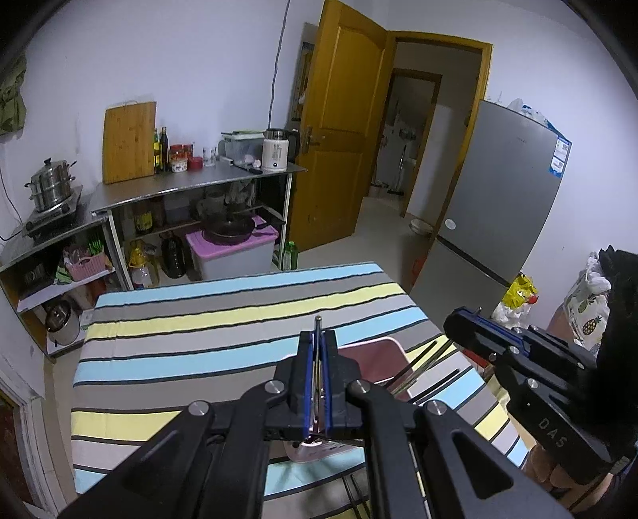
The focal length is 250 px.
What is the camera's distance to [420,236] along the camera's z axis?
2672 mm

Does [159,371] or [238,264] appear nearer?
[159,371]

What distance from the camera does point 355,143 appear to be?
1.682 m

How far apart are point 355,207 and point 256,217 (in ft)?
3.234

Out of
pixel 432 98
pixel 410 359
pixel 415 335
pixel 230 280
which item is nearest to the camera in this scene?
pixel 410 359

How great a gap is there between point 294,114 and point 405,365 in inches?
73.20

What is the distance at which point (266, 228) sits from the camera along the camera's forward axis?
5.055 feet

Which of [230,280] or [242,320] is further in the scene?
[230,280]

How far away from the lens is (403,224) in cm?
285.6

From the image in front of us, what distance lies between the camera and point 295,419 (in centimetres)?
6.9

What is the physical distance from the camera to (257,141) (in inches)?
50.00

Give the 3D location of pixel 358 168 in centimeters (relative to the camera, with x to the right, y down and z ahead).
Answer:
(35.3, -87.2, 187.6)

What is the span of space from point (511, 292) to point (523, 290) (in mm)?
80

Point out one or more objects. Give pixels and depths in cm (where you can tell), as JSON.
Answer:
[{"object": "thin metal utensil", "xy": [317, 331]}, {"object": "striped tabletop", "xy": [199, 319], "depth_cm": 43.3}]

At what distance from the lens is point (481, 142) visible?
2.658 ft

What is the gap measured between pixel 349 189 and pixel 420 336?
169.4 centimetres

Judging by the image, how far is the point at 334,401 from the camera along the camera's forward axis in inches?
2.91

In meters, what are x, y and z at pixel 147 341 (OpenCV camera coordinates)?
(-0.304, 0.122, 0.357)
